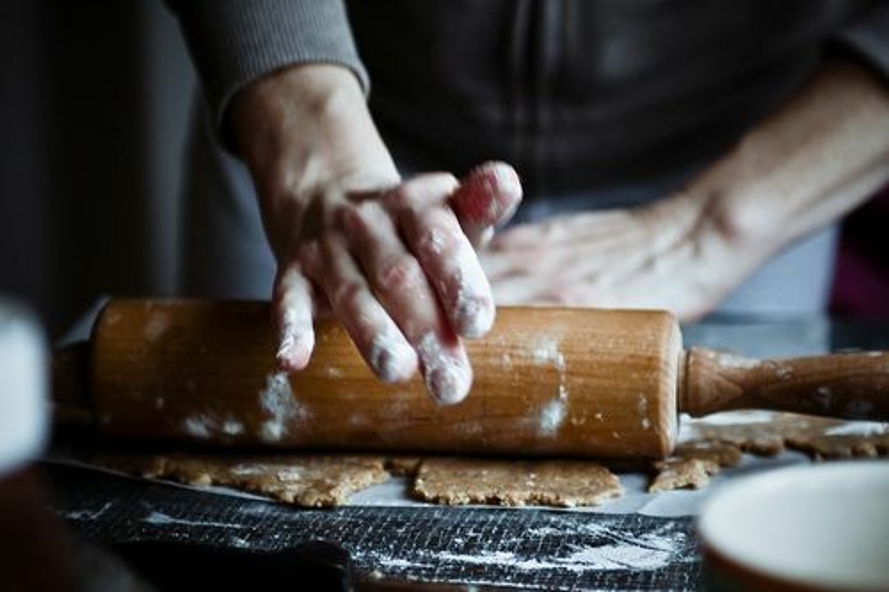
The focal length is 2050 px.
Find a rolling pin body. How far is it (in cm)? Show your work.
Location: (363, 413)
Edge pixels: (91, 376), (672, 392)
Size in pixels = √((672 - 91)² + (392 - 376)²) = 581 px
True size ≈ 24.8 cm
Distance = focal length · true size / size in pixels = 2050 · 24.8 / 581 = 87.5 cm
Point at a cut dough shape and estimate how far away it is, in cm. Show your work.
Location: (264, 475)
Edge pixels: (96, 461), (384, 479)
Size in pixels = √((384 - 96)² + (479 - 461)²) = 289 px
True size ≈ 12.2 cm
Distance = focal length · true size / size in pixels = 2050 · 12.2 / 289 = 86.5 cm
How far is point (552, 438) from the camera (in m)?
0.862
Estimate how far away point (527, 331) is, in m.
0.870
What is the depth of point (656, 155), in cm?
116.6
